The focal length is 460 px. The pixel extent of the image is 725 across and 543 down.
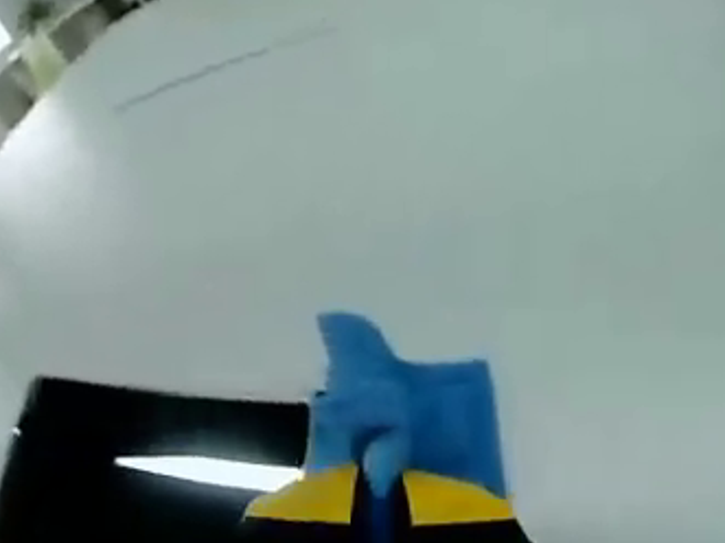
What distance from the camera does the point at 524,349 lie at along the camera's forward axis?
16.4 centimetres

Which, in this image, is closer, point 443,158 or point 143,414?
point 143,414

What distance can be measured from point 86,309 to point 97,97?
0.44 m

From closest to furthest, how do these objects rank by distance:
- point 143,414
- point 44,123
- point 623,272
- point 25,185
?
1. point 623,272
2. point 143,414
3. point 25,185
4. point 44,123

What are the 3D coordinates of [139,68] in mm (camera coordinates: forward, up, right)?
(545, 282, -311)

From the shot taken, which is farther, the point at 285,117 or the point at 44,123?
the point at 44,123

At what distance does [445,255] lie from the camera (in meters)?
0.20

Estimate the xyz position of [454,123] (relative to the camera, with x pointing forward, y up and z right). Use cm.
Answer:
(25.2, 8.5, 5.3)

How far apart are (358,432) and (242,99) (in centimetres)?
32.5

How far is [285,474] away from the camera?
0.517 ft

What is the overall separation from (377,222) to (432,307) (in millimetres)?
58

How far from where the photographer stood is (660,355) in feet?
0.47

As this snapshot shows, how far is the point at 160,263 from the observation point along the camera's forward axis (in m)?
0.26

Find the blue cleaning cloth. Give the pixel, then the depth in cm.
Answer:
(404, 412), 11.2 cm

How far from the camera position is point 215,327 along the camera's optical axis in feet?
0.72

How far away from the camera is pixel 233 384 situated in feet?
0.64

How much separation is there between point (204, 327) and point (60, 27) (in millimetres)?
3910

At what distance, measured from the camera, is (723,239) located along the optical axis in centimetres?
15.7
